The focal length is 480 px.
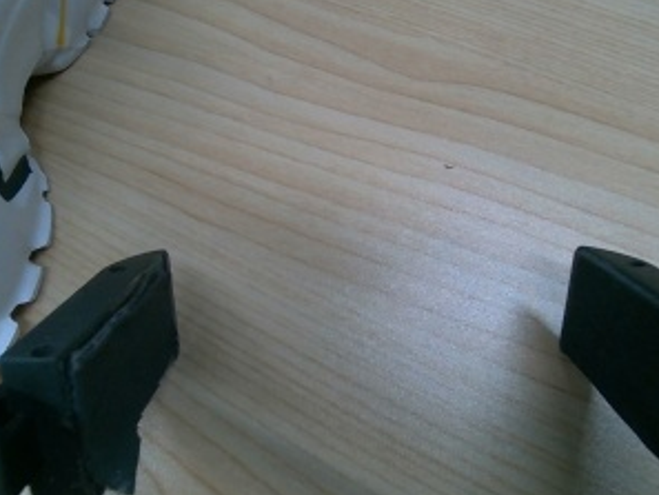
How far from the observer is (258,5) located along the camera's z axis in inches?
5.99

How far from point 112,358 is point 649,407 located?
7.7cm

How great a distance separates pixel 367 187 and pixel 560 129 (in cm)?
5.6

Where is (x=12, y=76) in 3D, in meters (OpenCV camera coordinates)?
(-0.075, -0.040, 0.112)

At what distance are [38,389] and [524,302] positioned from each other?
0.092 metres

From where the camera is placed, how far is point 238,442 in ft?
0.308

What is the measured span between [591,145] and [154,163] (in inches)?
4.51

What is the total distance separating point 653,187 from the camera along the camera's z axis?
4.73 inches

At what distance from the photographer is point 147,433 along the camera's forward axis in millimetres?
95

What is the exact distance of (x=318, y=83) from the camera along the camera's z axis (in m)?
0.137

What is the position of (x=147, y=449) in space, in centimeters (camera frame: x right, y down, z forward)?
(-3.5, 3.9, 9.3)

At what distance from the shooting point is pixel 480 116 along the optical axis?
0.131m

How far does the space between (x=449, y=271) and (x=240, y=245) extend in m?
0.049

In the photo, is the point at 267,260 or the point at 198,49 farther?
the point at 198,49

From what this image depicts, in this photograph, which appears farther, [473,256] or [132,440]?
[473,256]

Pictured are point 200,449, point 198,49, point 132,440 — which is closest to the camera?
point 132,440

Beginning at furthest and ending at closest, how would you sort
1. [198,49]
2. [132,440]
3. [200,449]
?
[198,49] > [200,449] > [132,440]

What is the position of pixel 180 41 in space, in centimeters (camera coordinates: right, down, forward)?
(-4.5, -6.3, 14.5)

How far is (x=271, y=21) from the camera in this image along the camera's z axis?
14.9cm

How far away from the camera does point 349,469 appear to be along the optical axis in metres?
0.092

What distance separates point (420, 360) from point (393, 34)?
99mm

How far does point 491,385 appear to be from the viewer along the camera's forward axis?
0.324 ft
